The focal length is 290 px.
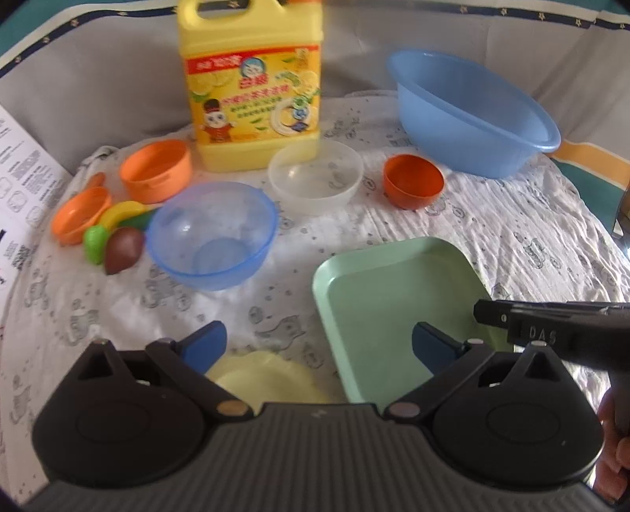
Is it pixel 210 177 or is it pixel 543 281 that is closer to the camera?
pixel 543 281

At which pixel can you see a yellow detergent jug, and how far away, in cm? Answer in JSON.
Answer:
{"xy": [252, 83], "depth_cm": 25.8}

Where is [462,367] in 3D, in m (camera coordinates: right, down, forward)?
(0.044, 0.035, 0.077)

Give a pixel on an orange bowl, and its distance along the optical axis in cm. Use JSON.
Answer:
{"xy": [414, 181], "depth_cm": 30.4}

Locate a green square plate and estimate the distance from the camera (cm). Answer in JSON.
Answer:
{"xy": [388, 311], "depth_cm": 22.2}

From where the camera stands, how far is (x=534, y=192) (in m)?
0.334

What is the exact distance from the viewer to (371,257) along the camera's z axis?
24.9 centimetres

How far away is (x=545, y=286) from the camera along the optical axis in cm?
23.4

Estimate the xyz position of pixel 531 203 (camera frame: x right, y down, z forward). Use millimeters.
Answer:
(289, -68, 315)

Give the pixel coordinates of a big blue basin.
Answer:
[473,114]

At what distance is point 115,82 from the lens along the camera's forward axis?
0.331m

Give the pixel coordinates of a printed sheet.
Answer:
(20, 189)

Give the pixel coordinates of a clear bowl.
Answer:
(315,177)

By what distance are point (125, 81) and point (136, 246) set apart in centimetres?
31.4

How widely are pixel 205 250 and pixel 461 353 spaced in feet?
0.745

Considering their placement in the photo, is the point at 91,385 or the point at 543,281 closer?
the point at 91,385

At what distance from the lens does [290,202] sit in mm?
266

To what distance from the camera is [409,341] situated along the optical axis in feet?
0.676

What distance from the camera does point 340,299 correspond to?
23.0 cm

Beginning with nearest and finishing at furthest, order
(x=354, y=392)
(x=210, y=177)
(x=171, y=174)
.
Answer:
1. (x=354, y=392)
2. (x=171, y=174)
3. (x=210, y=177)

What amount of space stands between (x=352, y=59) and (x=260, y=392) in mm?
469

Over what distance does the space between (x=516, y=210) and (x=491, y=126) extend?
11.9 cm

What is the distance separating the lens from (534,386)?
57 millimetres
